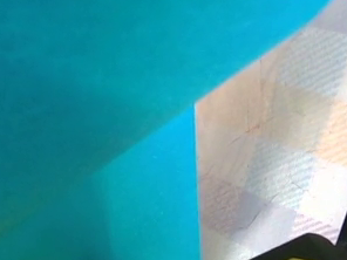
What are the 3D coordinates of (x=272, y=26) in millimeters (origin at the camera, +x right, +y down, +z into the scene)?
(24, -26, 117)

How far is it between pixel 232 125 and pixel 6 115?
0.094 m

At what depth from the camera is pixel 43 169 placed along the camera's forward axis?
7.1 cm

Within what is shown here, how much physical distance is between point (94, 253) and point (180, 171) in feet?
0.098

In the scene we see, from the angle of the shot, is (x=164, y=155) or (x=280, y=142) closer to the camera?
(x=164, y=155)

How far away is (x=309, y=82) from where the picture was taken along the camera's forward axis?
0.693 feet

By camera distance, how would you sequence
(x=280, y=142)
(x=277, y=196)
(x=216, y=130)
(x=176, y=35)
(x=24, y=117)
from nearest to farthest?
(x=24, y=117), (x=176, y=35), (x=216, y=130), (x=280, y=142), (x=277, y=196)

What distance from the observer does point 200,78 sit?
10.3cm

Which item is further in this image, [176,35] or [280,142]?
[280,142]

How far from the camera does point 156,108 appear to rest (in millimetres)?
92

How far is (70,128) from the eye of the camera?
7.3 cm

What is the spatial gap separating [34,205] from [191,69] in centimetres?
4.4

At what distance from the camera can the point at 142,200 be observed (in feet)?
0.321

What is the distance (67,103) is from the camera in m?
0.070

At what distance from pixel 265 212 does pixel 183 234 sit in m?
0.109

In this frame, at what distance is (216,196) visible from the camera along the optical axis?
155 mm

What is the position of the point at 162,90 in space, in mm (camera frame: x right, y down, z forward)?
(-2, -8, 91)

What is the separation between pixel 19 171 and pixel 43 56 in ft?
0.058

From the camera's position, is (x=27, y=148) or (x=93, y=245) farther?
(x=93, y=245)

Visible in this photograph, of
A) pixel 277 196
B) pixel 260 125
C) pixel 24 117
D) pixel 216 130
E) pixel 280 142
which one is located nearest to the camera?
pixel 24 117

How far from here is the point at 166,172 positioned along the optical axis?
0.104 metres

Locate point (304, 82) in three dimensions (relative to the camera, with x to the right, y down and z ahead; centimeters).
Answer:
(5.5, -2.0, 20.5)

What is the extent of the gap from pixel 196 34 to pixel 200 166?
0.051 m
